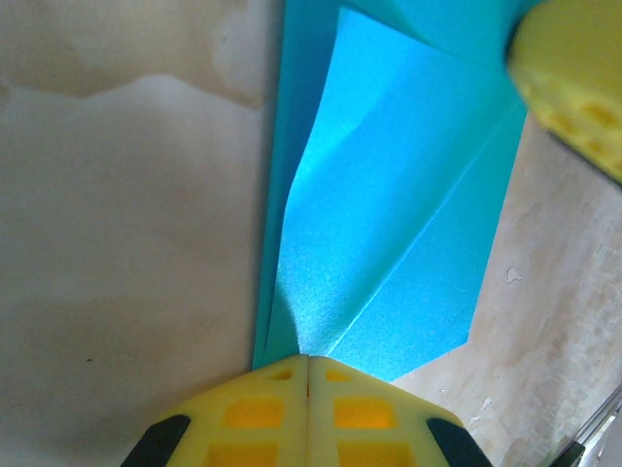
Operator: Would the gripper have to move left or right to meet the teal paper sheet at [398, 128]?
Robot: right
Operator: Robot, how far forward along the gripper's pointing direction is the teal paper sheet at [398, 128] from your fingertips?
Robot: 20 mm
